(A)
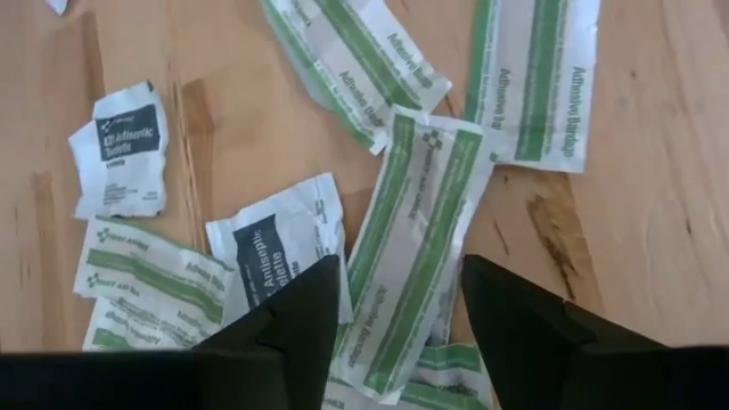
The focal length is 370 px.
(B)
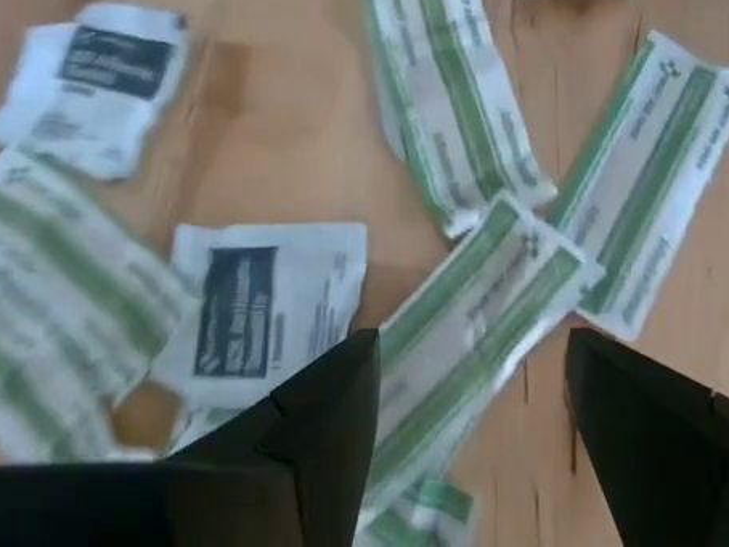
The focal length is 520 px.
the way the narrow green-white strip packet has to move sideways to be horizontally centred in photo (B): left.
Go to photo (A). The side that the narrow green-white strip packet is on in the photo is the right.
